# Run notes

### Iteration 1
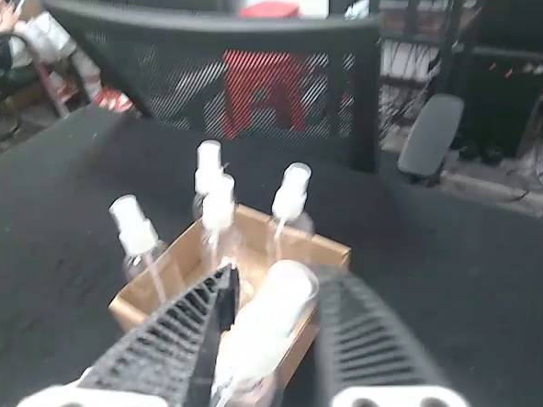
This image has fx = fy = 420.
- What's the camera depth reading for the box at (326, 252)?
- Maybe 36.6 cm.
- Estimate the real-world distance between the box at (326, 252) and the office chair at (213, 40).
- roughly 27.1 cm
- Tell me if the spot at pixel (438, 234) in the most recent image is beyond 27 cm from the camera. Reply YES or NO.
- YES
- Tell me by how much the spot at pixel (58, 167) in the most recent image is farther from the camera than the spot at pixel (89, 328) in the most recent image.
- 19.1 cm farther.

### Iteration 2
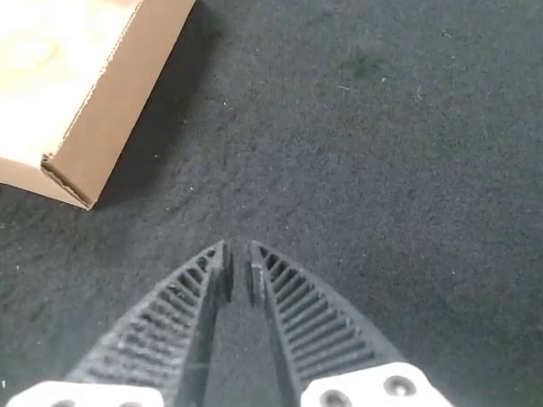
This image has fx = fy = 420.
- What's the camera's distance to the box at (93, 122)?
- It's 19.1 cm away.

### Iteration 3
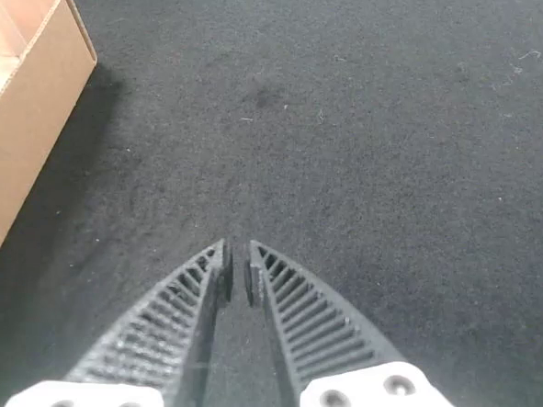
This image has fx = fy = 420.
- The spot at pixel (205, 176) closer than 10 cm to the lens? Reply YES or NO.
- NO
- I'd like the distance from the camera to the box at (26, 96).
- About 20.5 cm from the camera.
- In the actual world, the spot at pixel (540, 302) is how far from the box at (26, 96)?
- Approximately 26.1 cm.
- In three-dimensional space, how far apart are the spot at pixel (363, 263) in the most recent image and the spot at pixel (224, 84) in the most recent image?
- Roughly 13.9 cm in a straight line.

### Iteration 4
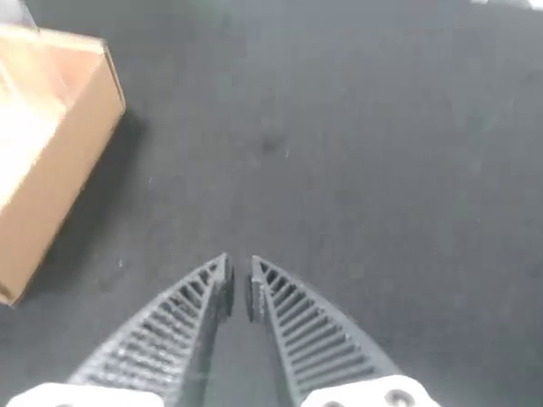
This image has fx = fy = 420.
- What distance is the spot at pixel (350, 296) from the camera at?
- The depth is 22.0 cm.
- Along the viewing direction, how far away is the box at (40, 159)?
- About 22.1 cm from the camera.
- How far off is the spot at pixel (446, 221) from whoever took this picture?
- Maybe 24.2 cm.
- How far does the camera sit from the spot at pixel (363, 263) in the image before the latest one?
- Maybe 19.9 cm.
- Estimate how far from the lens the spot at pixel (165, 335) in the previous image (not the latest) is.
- Maybe 9.3 cm.
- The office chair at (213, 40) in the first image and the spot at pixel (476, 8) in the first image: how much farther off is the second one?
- It's 61.6 cm farther away.
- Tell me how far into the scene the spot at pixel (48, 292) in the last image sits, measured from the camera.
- Close to 22.4 cm.
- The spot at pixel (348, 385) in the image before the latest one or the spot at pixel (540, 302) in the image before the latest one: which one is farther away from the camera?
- That would be the spot at pixel (540, 302) in the image before the latest one.
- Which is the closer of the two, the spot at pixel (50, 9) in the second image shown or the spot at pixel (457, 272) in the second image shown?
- Going with the spot at pixel (457, 272) in the second image shown.
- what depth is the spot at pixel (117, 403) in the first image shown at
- It's about 7.4 cm away.
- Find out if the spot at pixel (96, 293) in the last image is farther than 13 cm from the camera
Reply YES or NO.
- YES
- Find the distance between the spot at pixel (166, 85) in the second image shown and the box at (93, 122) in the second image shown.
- Just about 6.6 cm.
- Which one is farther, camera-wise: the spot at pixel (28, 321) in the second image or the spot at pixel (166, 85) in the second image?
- That would be the spot at pixel (166, 85) in the second image.
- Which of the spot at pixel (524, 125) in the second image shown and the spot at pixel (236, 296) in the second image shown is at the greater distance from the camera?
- It would be the spot at pixel (524, 125) in the second image shown.
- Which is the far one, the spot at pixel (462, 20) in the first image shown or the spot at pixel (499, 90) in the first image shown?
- The spot at pixel (499, 90) in the first image shown is further away.
